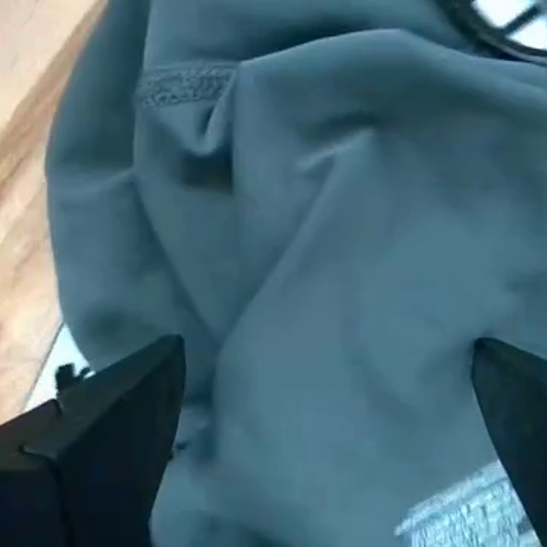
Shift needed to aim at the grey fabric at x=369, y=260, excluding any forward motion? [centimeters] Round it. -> 1 to the right and 2 up
